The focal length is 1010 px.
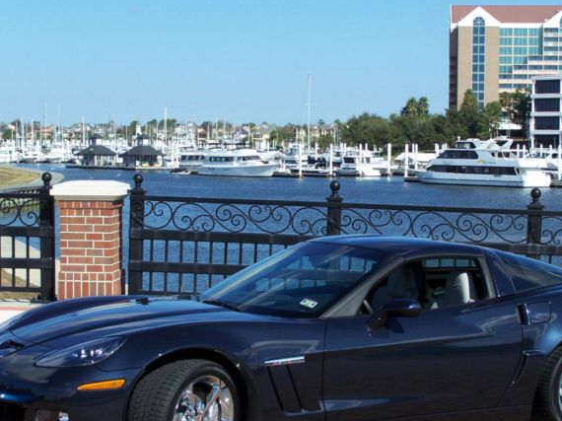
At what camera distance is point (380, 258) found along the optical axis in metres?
6.20

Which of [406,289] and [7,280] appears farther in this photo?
[7,280]

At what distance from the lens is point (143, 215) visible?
11192 mm

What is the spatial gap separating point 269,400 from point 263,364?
0.67ft

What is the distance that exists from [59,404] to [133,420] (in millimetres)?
384

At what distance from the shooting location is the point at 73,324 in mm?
5756

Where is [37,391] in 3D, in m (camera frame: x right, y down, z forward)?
(-1.25, 0.93, 5.22)

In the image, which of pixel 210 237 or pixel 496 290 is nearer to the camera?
pixel 496 290

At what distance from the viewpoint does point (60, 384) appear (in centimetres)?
519

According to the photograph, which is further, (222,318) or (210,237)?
(210,237)

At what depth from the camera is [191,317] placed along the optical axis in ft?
18.9

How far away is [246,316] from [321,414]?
0.70 metres

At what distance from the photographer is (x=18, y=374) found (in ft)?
17.6

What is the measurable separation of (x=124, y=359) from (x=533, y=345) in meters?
2.56

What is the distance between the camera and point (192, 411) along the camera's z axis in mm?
5352

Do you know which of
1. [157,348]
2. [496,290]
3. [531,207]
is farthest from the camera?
[531,207]

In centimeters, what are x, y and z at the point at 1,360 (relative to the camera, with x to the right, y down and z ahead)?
(-152, 81, 551)

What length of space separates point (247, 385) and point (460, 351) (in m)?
1.36

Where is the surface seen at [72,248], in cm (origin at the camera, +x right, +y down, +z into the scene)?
(-227, 42, 1103)

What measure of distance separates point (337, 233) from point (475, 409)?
5.28 m

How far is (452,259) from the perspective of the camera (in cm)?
637

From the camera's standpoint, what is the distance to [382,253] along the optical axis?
246 inches

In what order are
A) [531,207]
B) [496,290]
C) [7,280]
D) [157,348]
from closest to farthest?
[157,348]
[496,290]
[531,207]
[7,280]
